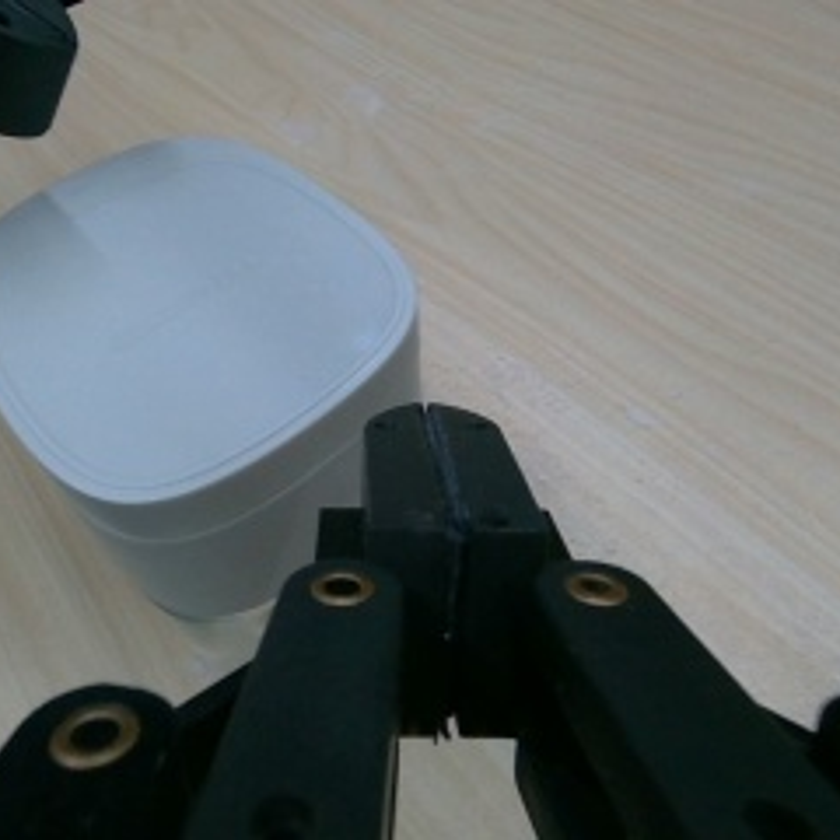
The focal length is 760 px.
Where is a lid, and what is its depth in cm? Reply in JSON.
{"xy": [187, 299], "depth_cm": 13.6}
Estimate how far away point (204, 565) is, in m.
0.133
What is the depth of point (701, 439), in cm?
24.2
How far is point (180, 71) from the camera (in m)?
0.393
